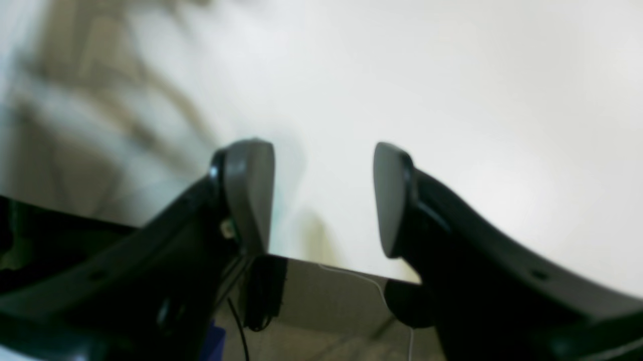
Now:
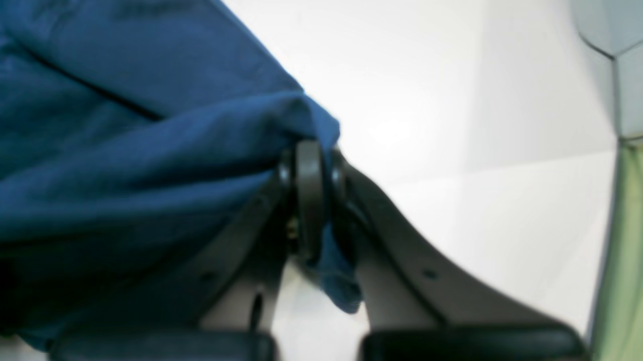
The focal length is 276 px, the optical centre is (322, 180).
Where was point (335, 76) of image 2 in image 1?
out of view
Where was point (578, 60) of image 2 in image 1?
out of view
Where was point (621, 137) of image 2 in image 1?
out of view
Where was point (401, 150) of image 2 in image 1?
out of view
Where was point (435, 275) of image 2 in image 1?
on the gripper
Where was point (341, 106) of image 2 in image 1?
out of view
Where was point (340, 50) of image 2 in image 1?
out of view
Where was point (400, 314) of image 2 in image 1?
on the gripper
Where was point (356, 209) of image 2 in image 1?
on the gripper
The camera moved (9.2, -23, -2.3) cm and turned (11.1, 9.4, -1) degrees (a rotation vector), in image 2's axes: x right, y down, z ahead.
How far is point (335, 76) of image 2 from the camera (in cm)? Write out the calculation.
Same point in image 1: out of view, so can't triangulate
Estimated depth ≈ 24.0 cm
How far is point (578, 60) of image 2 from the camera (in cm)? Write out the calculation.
Same point in image 1: out of view, so can't triangulate
Estimated depth ≈ 29.5 cm
